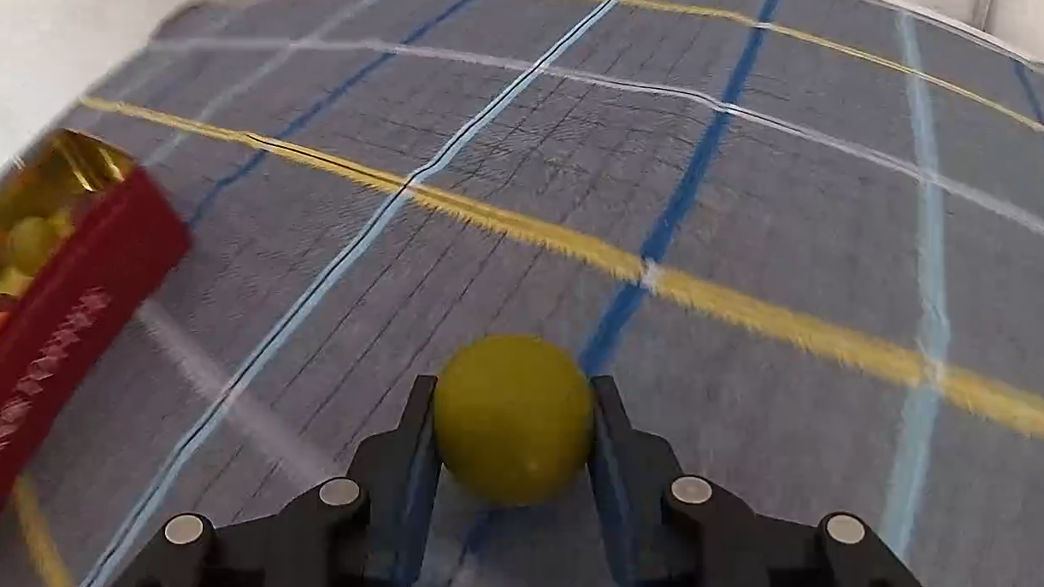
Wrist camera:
The real width of the yellow-green fruit located at <514, 400> is roughly 3.1 centimetres.
The camera's distance to the yellow-green fruit located at <514, 400> comes out to 9.8 centimetres.
